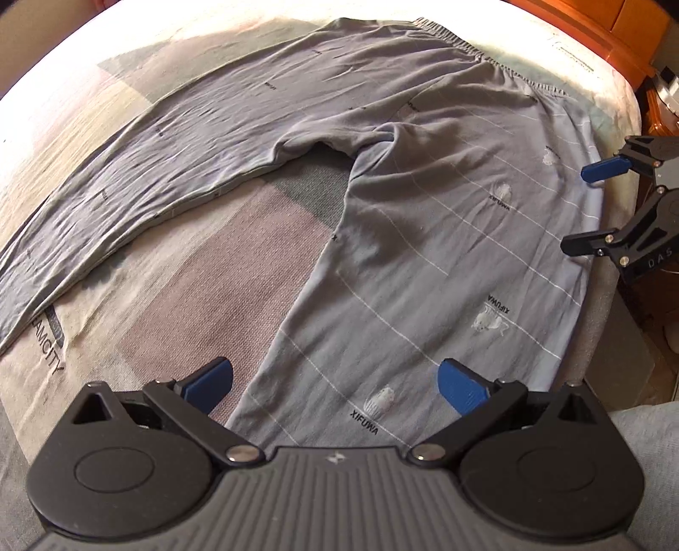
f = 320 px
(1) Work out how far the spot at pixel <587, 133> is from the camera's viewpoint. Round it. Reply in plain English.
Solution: Roughly 10 in.
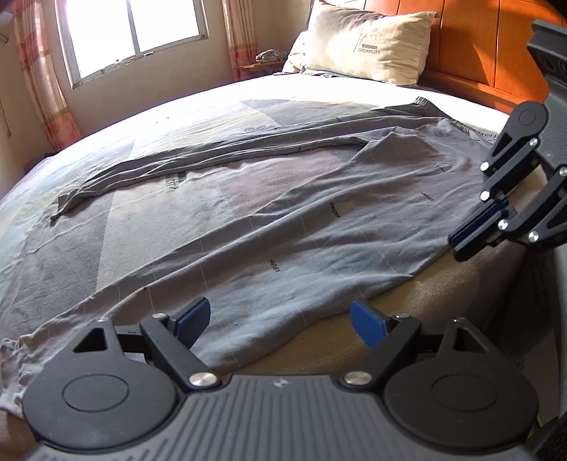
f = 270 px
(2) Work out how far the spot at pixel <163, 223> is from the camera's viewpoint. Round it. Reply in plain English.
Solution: Roughly 12 in.
